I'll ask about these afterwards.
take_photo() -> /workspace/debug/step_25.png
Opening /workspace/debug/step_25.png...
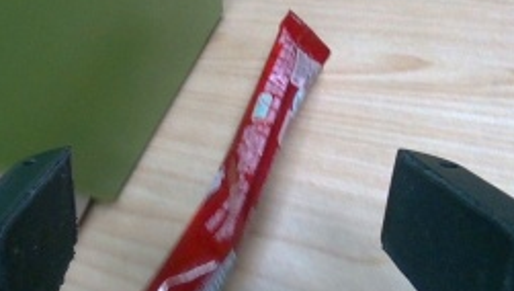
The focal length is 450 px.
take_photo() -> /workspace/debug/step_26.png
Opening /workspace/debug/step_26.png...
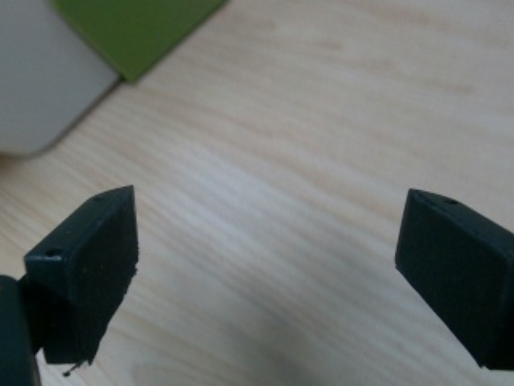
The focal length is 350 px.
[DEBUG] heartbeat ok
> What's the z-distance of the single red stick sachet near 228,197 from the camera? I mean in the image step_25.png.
That's 14.2 cm.
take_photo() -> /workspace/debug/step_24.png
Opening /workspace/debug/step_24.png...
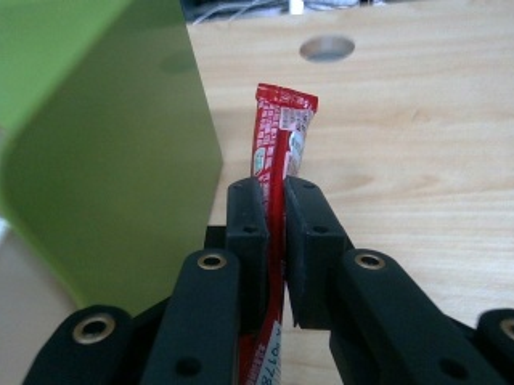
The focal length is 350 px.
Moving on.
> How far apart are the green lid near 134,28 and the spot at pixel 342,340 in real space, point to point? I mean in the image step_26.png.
The distance is about 19.0 cm.
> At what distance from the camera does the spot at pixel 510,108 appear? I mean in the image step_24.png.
Maybe 24.2 cm.
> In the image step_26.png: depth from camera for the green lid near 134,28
19.1 cm from the camera.
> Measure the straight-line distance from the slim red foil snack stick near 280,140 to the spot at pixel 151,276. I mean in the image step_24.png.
The distance is about 7.4 cm.
